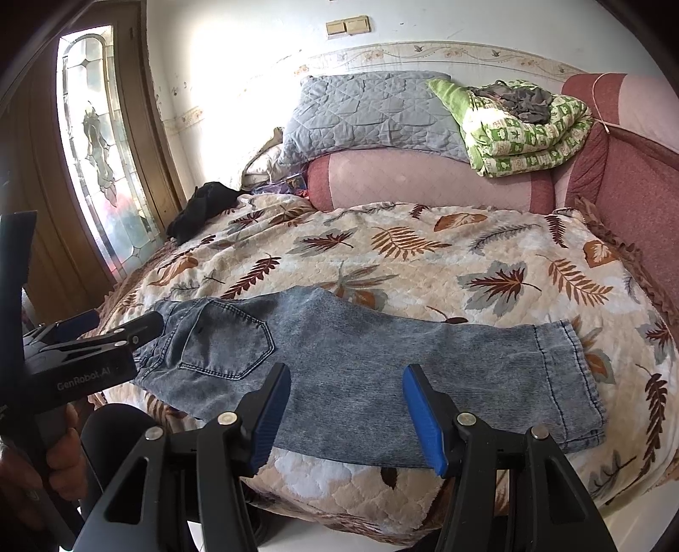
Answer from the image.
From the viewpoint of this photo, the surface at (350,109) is 63.8 centimeters away.
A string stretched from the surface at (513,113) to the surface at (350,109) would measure 47.7 centimeters.
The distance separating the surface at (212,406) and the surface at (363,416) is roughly 16.7 centimeters.
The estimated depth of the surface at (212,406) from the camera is 24.9 centimeters.
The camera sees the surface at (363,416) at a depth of 24.4 centimeters.
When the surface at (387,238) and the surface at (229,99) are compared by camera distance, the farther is the surface at (229,99).
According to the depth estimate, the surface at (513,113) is 45.0 centimeters from the camera.
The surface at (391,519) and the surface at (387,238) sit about 50.7 centimeters from each other.
